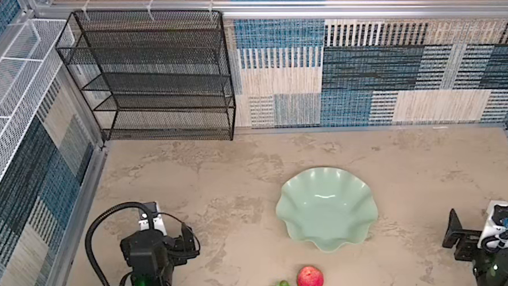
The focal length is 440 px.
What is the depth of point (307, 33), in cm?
104.7
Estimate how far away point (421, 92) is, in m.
1.192
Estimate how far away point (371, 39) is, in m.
1.065
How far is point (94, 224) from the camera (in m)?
0.706
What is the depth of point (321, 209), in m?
1.051
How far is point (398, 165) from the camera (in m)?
1.162
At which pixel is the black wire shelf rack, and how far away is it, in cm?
(144, 75), 112.9 cm
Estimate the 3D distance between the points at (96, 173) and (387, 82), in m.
0.816
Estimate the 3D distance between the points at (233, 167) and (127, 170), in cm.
28.4
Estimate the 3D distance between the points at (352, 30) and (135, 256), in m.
0.705
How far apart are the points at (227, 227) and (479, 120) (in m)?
0.788
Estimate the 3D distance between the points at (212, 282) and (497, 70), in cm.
89.6
